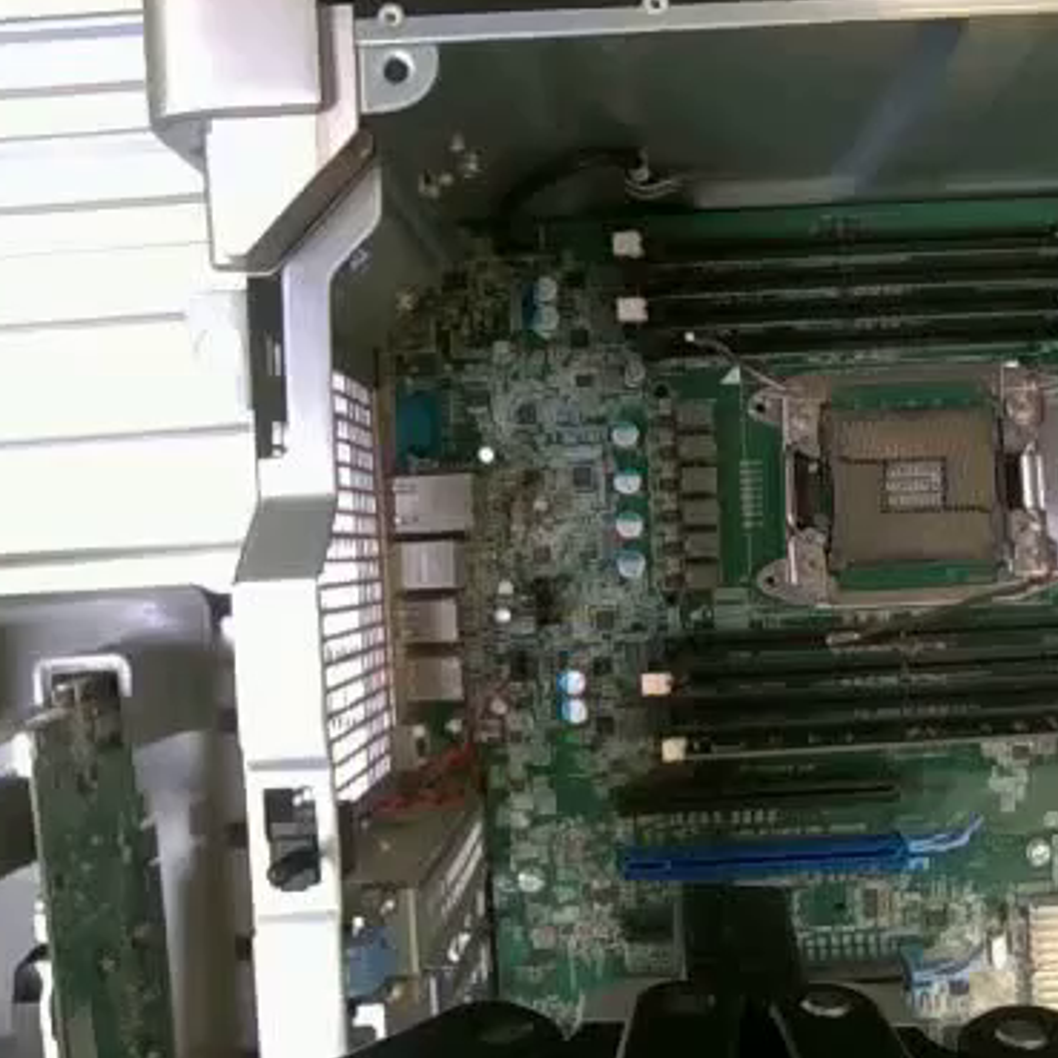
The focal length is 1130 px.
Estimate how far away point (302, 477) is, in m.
0.227
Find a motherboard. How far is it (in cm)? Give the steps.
Position in the image: (881, 560)
Opposite edges: (864, 208), (893, 985)
Apparent span = √((893 - 864)² + (985 - 208)²) = 778 px
Real span ≈ 24.8 cm
Depth = focal length · real span / apparent span = 1130 · 24.8 / 778 = 36.0 cm
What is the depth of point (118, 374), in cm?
38.3
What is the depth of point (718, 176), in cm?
33.6
